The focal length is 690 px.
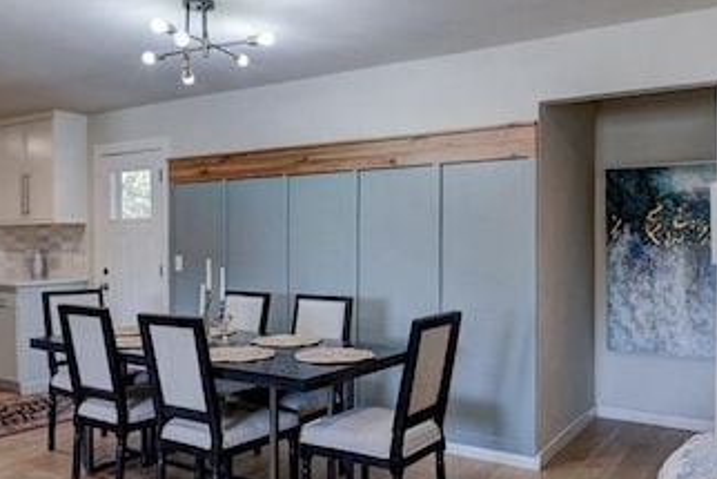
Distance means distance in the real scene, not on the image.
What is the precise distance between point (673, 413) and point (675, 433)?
0.18 m

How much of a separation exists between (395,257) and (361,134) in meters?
0.83

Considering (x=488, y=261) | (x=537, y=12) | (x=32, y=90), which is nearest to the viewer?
(x=537, y=12)

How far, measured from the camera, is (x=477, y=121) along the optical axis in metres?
3.98

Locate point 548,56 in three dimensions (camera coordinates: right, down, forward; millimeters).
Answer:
(1034, -989, 3728)

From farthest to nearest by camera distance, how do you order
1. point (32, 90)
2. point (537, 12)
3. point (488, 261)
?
1. point (32, 90)
2. point (488, 261)
3. point (537, 12)

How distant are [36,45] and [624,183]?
12.3 feet

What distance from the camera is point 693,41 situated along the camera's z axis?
130 inches

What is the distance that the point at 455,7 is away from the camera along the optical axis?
3260 millimetres

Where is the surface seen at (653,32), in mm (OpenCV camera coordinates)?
(1466, -1027, 3405)

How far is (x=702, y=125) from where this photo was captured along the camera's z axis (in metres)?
4.44

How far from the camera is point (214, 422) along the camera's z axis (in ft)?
9.31

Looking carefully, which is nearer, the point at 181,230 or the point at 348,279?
the point at 348,279

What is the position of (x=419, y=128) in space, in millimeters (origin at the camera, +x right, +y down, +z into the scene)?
(377, -677, 4201)

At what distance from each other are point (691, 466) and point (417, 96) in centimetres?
319

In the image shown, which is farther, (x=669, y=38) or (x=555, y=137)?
(x=555, y=137)

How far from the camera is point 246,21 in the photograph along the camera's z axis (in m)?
3.50

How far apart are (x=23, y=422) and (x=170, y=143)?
89.4 inches

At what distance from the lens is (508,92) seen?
3.88 meters

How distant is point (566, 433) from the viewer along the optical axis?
13.9 ft

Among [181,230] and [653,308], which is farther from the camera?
[181,230]

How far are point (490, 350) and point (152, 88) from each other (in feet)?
9.91

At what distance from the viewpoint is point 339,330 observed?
396 cm
